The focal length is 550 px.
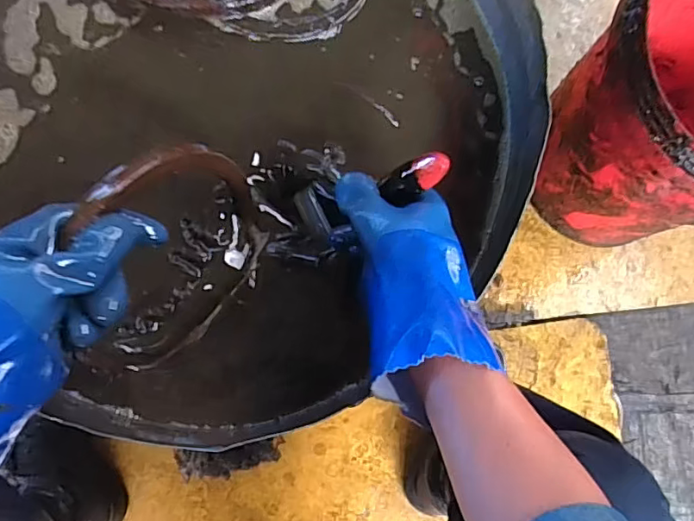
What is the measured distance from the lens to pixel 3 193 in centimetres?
48.4

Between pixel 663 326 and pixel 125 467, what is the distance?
0.817 m

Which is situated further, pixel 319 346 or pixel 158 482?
pixel 158 482

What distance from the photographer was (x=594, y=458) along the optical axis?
1.161 ft

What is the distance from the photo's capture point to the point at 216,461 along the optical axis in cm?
69.7

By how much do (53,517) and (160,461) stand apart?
6.45 inches

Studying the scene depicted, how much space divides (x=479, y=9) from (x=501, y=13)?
36 mm

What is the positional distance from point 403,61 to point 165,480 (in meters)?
0.607

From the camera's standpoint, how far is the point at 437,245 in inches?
15.36

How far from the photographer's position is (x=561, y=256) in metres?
0.842

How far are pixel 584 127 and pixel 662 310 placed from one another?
0.343 metres

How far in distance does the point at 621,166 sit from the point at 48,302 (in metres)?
0.605

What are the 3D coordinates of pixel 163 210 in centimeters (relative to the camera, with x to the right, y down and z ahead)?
(-15.7, -4.0, 48.6)

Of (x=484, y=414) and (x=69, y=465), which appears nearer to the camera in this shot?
(x=484, y=414)

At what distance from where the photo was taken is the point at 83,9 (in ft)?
1.735

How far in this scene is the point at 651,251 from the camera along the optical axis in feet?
2.771

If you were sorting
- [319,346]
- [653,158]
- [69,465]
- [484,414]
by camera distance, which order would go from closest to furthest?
[484,414] < [319,346] < [653,158] < [69,465]

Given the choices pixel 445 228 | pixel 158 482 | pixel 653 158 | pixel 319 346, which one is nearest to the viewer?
pixel 445 228

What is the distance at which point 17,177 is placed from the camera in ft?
1.600

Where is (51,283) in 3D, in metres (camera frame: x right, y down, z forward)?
(-0.175, 0.016, 0.332)

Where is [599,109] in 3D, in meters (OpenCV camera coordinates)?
(0.297, -0.173, 0.654)

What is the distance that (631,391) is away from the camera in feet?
2.616

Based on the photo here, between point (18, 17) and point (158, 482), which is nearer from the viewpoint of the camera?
point (18, 17)
